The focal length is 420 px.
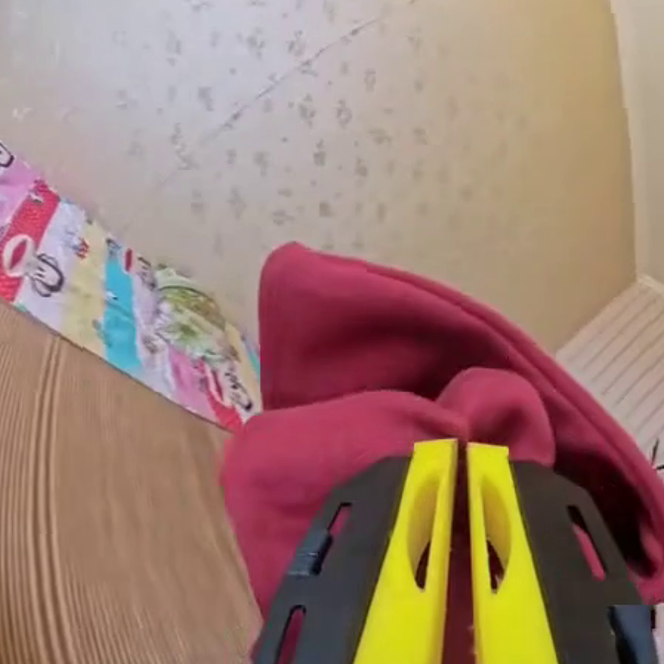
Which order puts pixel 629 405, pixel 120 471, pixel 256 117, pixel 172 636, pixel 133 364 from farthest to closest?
pixel 629 405 → pixel 256 117 → pixel 133 364 → pixel 120 471 → pixel 172 636

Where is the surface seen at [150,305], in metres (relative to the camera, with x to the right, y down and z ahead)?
(-0.639, -0.118, 1.464)

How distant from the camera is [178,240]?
176.4 cm

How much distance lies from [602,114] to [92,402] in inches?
120.16

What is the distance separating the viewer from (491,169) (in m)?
2.19

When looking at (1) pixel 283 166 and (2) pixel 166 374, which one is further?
(1) pixel 283 166

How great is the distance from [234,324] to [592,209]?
2.50 m

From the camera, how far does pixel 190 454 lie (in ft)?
3.01

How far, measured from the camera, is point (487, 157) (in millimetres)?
2150

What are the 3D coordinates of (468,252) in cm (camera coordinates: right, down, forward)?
(77.3, -49.6, 241.0)

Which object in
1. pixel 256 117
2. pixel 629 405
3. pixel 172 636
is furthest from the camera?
pixel 629 405

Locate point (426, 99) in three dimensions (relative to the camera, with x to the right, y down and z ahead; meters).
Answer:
(0.369, -1.141, 1.895)

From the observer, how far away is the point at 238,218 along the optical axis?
6.038ft

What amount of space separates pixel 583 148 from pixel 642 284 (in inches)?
66.20

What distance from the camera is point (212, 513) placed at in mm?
790

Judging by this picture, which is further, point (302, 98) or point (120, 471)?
point (302, 98)

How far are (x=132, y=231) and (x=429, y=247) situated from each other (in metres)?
1.47

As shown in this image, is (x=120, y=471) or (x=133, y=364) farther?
(x=133, y=364)

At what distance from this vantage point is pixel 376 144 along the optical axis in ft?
6.31

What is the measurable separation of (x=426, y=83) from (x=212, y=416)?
173.0cm

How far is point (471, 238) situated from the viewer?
7.794 ft

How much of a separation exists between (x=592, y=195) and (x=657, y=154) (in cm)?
59.3

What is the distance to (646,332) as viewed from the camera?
2892mm
